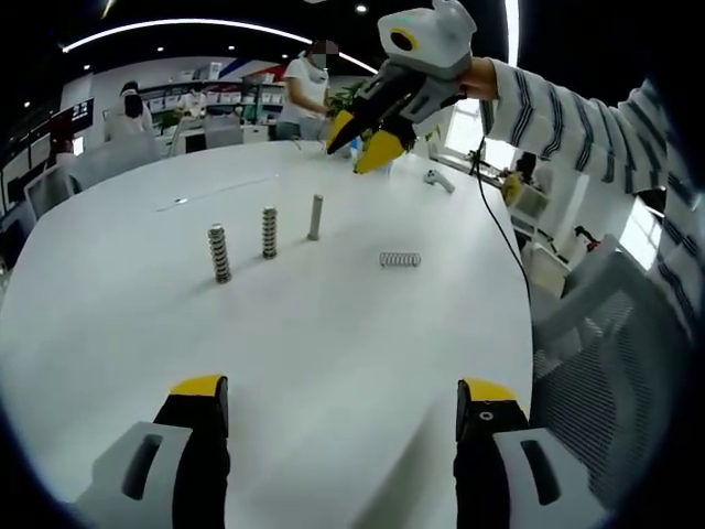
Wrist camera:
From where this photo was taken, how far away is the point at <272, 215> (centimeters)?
approx. 21.8 centimeters
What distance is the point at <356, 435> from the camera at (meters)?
approx. 0.121 meters
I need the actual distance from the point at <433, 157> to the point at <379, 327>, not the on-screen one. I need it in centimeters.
approx. 364.5 centimeters
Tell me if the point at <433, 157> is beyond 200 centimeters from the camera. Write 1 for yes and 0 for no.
1
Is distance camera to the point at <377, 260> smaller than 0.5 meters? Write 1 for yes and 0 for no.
1
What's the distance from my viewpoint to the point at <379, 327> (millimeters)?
approx. 198 millimeters
